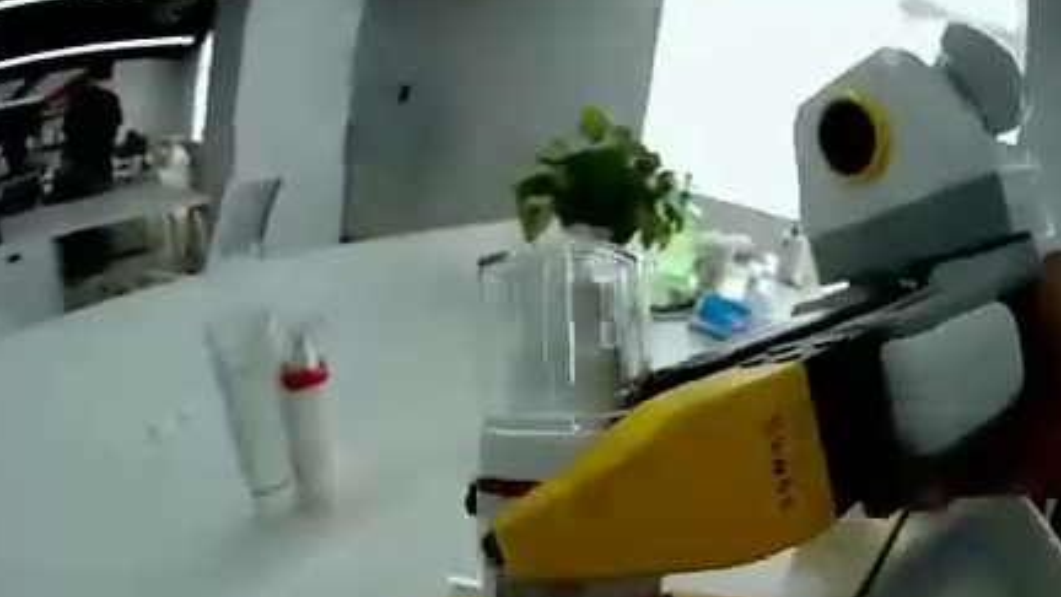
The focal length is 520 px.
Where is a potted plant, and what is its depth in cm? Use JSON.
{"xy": [605, 187], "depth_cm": 104.2}
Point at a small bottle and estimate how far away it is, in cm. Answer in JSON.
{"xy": [305, 374], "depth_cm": 35.9}
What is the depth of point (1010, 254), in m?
0.089
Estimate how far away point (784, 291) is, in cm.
135.4
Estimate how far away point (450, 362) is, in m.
0.698
